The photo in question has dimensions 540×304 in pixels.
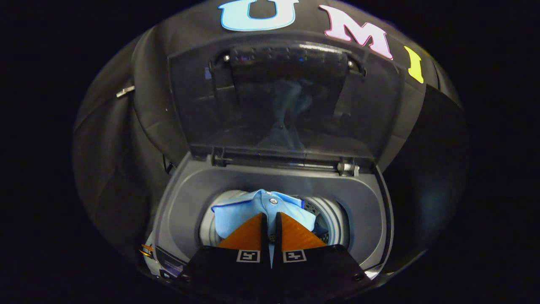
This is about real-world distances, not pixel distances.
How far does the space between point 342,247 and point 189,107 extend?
0.878ft

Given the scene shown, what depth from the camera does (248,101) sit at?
0.169m

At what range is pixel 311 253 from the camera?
61 millimetres

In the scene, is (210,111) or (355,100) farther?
(210,111)

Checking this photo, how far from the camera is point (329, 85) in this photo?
139 mm

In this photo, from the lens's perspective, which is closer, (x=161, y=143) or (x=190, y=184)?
(x=190, y=184)

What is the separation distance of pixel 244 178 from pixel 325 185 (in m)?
0.138

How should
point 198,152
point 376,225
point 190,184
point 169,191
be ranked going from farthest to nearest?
point 198,152 > point 190,184 > point 169,191 > point 376,225

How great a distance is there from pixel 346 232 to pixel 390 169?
17.5 cm

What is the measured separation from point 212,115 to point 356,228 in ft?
1.056

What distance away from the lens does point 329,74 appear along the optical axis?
129 millimetres

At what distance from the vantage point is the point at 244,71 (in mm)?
138

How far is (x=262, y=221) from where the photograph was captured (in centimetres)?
11.9

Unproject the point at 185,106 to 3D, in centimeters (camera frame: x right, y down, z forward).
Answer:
(-14.3, -9.7, 17.9)

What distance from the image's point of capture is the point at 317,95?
0.152 metres

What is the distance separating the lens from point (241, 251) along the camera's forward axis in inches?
2.54

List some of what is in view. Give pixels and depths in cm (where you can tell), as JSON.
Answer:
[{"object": "washer", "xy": [270, 185], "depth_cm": 23.6}, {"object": "drum", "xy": [333, 219], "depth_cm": 22.0}, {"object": "handle", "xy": [289, 57], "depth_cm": 11.8}, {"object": "lid", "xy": [287, 105], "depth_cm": 16.8}, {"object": "shirt", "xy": [253, 209]}]

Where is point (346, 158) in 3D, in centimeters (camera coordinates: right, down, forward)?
(12.4, 0.2, 20.8)
